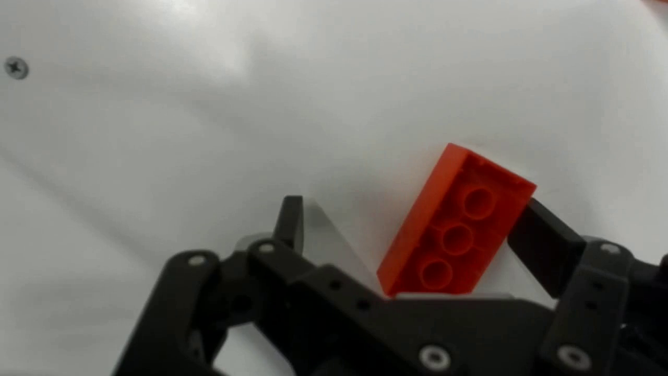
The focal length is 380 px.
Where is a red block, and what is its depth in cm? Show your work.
Position in the image: (456, 222)
Endpoints: (410, 211), (493, 257)
Size in pixels = √((493 − 410)² + (257 − 211)²) = 95 px
Real size ≈ 3.7 cm
Distance = focal length × real size / size in pixels = 380 × 3.7 / 95 = 14.8 cm
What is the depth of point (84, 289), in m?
0.167
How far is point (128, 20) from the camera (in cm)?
14.2
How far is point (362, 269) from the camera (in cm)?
17.4
